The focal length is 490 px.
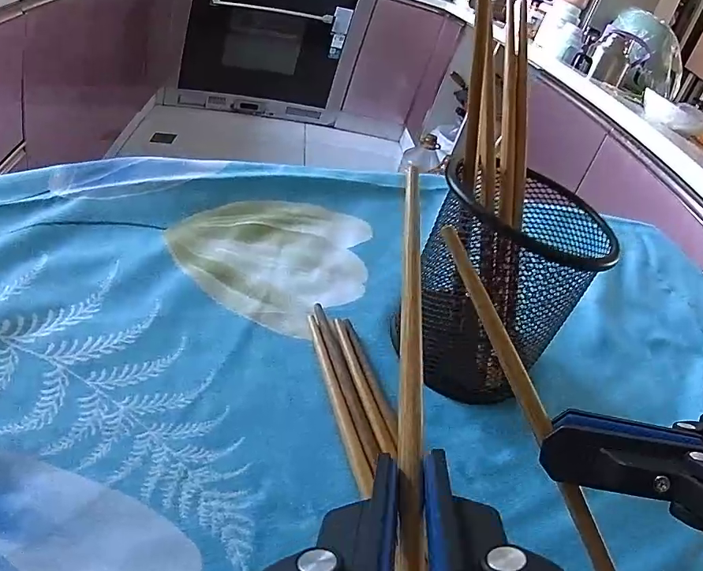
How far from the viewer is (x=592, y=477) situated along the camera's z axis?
12.3cm

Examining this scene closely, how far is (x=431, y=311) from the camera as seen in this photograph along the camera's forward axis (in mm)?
228

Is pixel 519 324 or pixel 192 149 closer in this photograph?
pixel 519 324

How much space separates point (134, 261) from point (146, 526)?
0.150 metres

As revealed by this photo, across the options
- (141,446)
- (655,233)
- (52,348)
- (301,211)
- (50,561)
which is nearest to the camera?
(50,561)

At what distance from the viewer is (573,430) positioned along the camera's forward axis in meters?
0.128

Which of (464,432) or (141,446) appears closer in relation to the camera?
(141,446)

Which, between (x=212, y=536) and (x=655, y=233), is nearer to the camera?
(x=212, y=536)

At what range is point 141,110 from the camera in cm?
199.0

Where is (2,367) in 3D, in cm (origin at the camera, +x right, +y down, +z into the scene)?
(-16.3, 3.1, 18.0)

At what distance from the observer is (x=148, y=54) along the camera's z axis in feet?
6.086

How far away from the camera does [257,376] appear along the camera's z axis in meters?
0.218

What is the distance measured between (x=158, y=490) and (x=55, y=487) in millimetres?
43

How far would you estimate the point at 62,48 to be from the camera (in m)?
0.967

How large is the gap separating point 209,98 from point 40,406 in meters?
2.379

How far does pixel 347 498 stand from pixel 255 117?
239.2 cm

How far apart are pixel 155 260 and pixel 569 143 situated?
1083 mm

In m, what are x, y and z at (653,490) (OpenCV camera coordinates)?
(0.083, 0.055, 0.106)

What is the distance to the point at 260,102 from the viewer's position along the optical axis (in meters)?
2.305

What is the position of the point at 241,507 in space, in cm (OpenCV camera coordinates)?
(-4.4, 8.2, 16.7)

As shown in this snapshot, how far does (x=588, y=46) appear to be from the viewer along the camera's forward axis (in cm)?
124.3

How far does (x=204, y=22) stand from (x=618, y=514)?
2416mm

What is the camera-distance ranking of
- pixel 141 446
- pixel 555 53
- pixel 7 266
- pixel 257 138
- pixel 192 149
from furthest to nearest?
pixel 257 138
pixel 192 149
pixel 555 53
pixel 7 266
pixel 141 446
